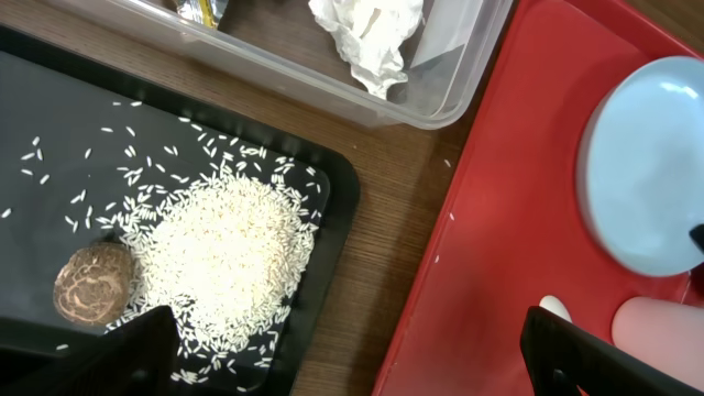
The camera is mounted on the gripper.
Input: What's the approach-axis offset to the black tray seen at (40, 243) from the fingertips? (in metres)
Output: 0.105 m
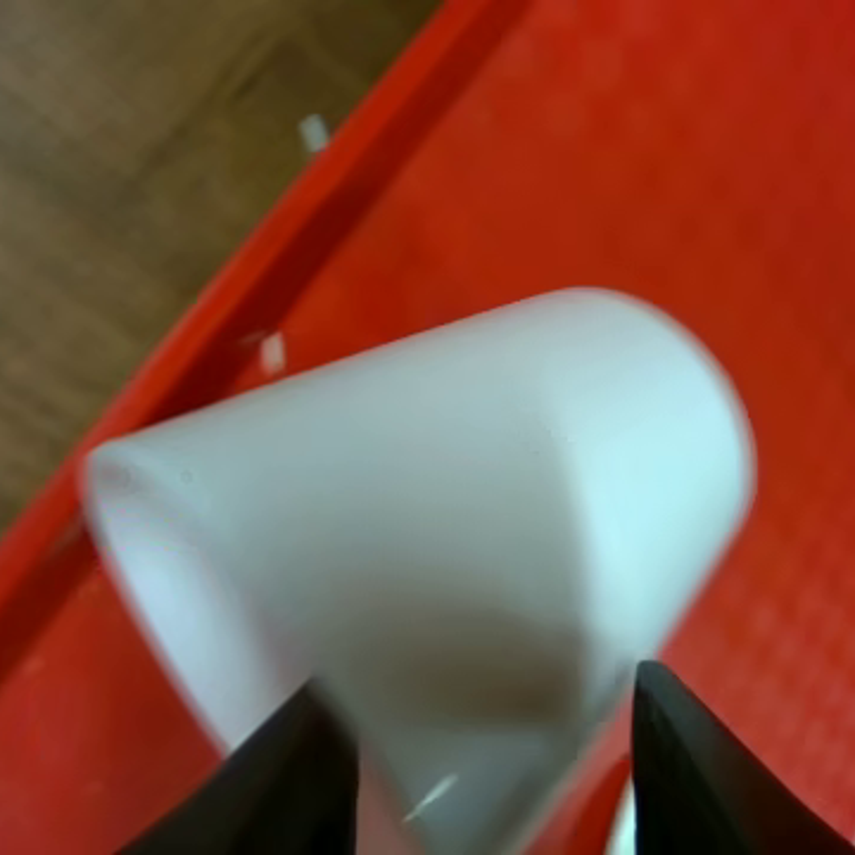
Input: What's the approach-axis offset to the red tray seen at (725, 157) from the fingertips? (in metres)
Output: 0.143 m
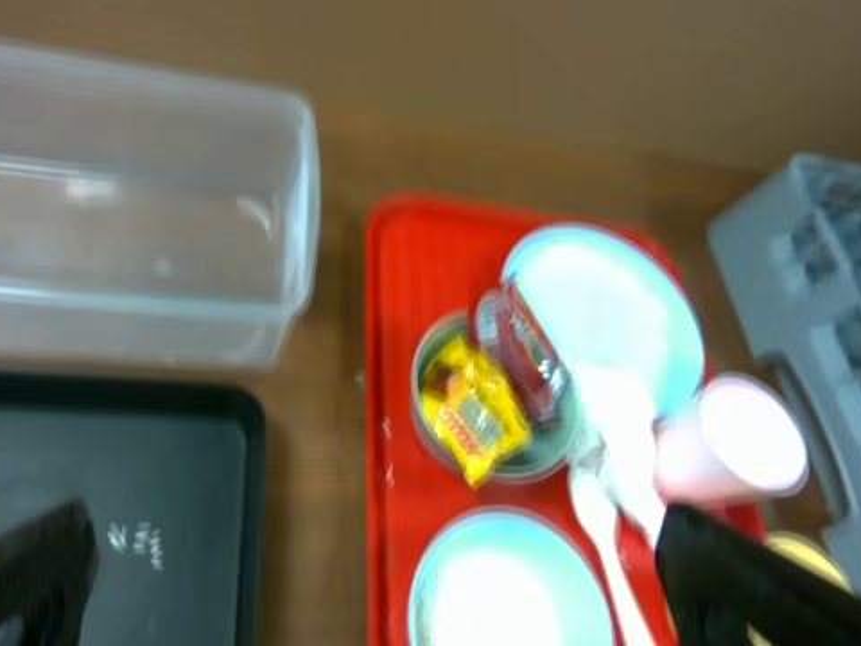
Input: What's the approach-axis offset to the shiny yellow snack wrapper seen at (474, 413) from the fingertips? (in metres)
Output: 0.233 m
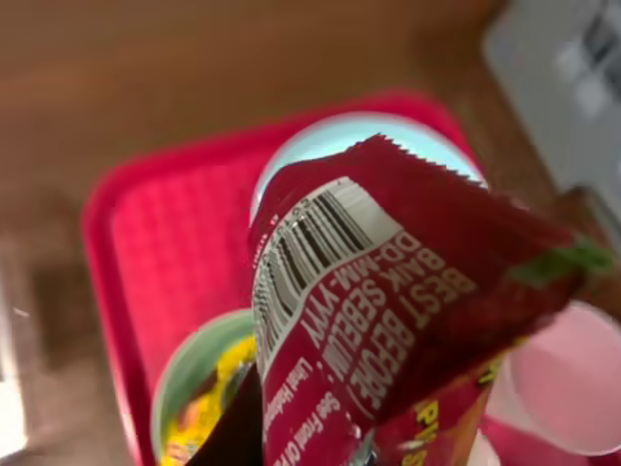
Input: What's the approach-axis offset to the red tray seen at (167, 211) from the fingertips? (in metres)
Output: 0.216 m
